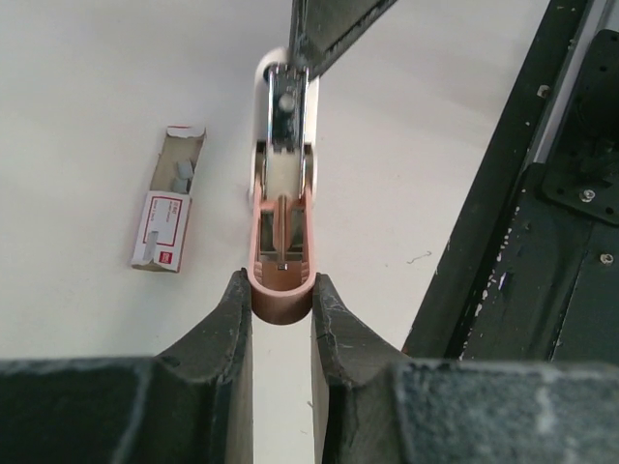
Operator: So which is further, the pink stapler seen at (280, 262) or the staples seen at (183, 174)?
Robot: The staples is more distant.
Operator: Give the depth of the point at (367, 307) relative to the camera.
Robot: The point at (367, 307) sits about 33.6 centimetres away.
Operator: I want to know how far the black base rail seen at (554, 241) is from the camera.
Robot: Depth: 35.0 centimetres.
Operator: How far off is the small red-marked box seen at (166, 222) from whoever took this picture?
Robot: I'd say 34.5 centimetres.
